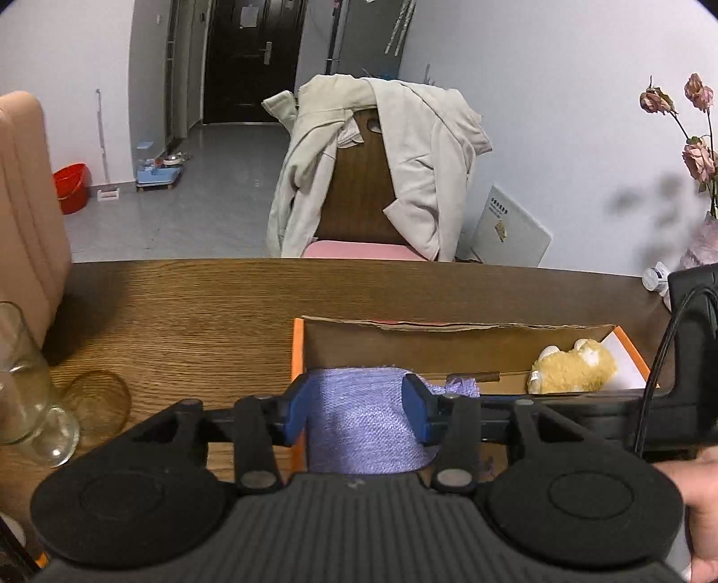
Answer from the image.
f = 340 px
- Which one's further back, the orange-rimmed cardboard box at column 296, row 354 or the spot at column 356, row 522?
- Farther: the orange-rimmed cardboard box at column 296, row 354
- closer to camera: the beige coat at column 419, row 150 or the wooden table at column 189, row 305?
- The wooden table sits closer.
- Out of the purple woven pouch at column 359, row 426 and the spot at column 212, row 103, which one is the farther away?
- That's the spot at column 212, row 103.
